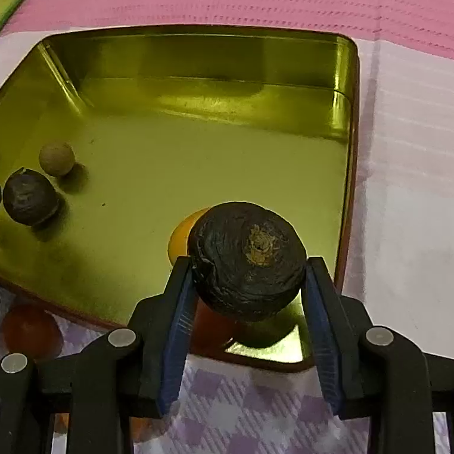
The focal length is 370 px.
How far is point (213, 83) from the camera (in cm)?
25.4
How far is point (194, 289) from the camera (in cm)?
11.2
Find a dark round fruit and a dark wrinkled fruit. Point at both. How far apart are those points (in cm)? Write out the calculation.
Dark round fruit: pixel (249, 257), depth ~ 11.0 cm
Dark wrinkled fruit: pixel (30, 200), depth ~ 19.6 cm
Difference in the image plane ~ 13.3 cm
Depth difference = 19.6 - 11.0 = 8.6 cm
Straight-line distance = sqrt(difference in the image plane**2 + depth difference**2) = sqrt(13.3**2 + 8.6**2) = 15.8 cm
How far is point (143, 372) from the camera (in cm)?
6.9
